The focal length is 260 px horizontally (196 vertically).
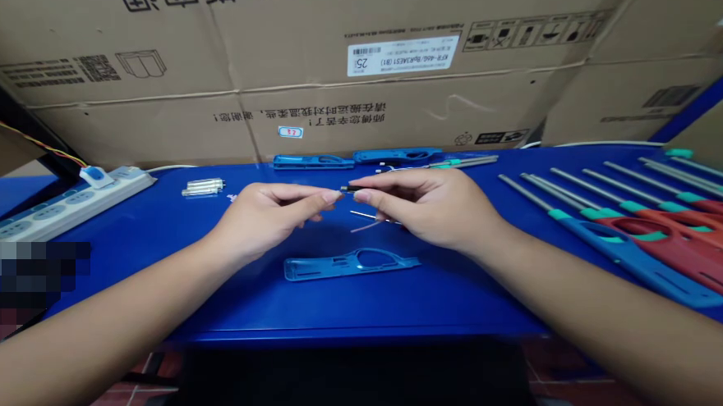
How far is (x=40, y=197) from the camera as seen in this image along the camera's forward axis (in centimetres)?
38.7

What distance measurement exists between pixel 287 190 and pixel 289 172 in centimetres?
25.7

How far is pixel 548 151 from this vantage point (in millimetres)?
573

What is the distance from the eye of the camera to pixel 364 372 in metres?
0.346

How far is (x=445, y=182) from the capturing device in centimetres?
22.8

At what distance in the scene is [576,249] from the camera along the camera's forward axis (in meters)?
0.352

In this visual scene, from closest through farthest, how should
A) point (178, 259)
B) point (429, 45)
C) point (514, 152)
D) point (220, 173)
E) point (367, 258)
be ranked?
point (178, 259) < point (367, 258) < point (429, 45) < point (220, 173) < point (514, 152)

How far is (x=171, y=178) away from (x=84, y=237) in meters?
0.185

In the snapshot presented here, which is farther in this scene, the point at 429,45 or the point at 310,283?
the point at 429,45

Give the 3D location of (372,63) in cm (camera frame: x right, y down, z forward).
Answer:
(1.3, -25.8, 38.1)

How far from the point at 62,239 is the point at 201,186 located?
0.218 metres

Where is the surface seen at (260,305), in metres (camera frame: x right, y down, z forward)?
(-0.104, 0.141, 0.259)

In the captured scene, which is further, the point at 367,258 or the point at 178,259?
the point at 367,258

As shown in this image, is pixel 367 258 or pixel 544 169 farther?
pixel 544 169

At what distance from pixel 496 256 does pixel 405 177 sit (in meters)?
0.104

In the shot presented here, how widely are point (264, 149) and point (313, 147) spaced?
0.094 metres

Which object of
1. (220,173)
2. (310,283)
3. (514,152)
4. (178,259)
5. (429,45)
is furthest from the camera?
(514,152)

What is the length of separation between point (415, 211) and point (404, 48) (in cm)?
31.9

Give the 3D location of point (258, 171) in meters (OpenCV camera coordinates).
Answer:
(-0.208, -0.086, 0.507)

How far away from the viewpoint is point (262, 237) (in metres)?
0.211

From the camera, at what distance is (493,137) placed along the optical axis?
54.4cm

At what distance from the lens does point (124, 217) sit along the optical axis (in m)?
0.372

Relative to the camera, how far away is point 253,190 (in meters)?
0.230
